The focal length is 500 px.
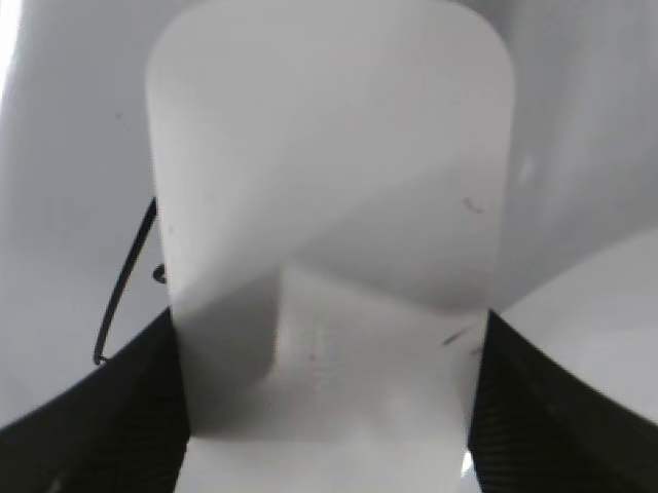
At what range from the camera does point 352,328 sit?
99 millimetres

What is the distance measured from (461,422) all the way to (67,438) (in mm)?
77

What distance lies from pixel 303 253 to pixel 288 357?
0.077 feet

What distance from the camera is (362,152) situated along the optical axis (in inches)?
3.50

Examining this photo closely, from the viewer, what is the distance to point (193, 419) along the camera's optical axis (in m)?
0.11

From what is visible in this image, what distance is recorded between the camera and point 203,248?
0.10 m

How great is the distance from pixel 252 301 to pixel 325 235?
0.065 feet

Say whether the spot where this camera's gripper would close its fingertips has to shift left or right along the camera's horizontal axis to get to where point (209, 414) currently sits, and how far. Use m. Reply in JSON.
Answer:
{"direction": "left", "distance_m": 0.025}

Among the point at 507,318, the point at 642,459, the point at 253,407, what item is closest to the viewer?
the point at 642,459

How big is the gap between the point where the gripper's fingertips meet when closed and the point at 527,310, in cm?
5.3

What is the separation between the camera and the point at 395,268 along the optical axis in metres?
0.10

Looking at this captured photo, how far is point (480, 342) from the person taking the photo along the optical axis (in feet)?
0.32

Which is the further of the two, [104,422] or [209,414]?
[209,414]

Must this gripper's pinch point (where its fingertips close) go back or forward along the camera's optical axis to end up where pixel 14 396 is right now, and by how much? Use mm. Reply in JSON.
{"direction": "forward", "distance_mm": 44}

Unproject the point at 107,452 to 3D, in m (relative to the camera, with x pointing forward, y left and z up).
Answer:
(0.070, 0.031, -0.031)

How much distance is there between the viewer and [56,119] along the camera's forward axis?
0.12 metres

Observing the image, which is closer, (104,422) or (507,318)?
(104,422)

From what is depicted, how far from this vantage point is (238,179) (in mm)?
90

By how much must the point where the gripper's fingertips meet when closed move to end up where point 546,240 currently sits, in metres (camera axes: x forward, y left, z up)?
(0.001, -0.053, 0.022)

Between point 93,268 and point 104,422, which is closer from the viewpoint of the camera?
point 104,422

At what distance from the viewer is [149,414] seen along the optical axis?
3.41 inches

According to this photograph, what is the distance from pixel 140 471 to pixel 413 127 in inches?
2.89

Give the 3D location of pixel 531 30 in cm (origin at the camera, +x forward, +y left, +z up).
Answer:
(10.2, -4.0, 4.0)

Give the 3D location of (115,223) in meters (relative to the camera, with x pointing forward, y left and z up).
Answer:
(0.133, 0.056, 0.001)

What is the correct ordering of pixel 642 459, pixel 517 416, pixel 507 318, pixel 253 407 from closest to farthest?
1. pixel 642 459
2. pixel 517 416
3. pixel 253 407
4. pixel 507 318

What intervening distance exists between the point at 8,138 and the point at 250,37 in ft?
0.25

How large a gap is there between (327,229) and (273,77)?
0.03 metres
